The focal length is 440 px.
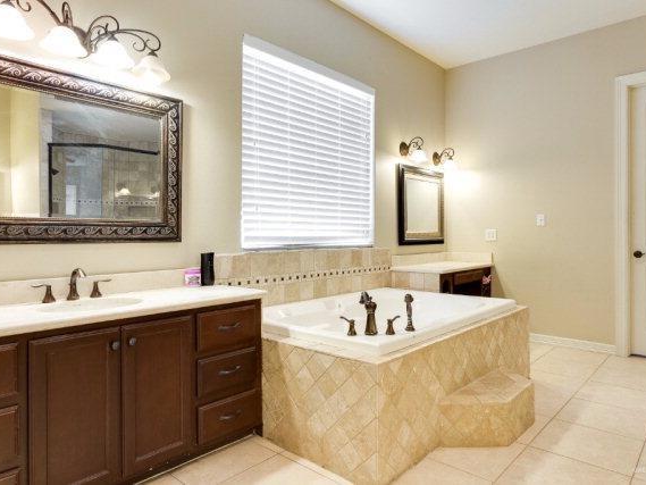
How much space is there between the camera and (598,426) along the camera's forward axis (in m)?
2.37

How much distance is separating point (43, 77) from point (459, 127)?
3.83 meters

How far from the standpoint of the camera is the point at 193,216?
257 centimetres

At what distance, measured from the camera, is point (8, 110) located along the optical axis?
193 cm

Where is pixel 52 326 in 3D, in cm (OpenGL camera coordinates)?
(-96, -30, -159)

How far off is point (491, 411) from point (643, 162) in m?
2.78

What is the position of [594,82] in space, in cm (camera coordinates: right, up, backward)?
(238, 140, -380)

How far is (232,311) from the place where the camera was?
7.03 ft

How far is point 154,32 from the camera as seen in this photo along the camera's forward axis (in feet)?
7.79

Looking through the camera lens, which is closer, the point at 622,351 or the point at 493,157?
the point at 622,351

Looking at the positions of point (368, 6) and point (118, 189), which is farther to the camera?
point (368, 6)

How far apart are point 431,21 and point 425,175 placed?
1393 millimetres

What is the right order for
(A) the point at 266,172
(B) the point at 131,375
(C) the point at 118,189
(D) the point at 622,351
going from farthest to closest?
1. (D) the point at 622,351
2. (A) the point at 266,172
3. (C) the point at 118,189
4. (B) the point at 131,375

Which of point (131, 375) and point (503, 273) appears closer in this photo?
point (131, 375)

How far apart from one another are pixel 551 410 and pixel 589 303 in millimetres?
1692

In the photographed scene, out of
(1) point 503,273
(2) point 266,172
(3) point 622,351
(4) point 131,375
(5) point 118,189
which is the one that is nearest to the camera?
(4) point 131,375

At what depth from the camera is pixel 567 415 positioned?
2528 millimetres

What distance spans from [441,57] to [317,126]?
195 cm

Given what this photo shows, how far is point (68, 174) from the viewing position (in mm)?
2098

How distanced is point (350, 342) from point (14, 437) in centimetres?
128

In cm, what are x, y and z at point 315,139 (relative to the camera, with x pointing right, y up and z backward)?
(-6, 78, -331)

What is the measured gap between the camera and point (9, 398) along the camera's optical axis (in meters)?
1.51

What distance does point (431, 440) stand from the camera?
2138 mm
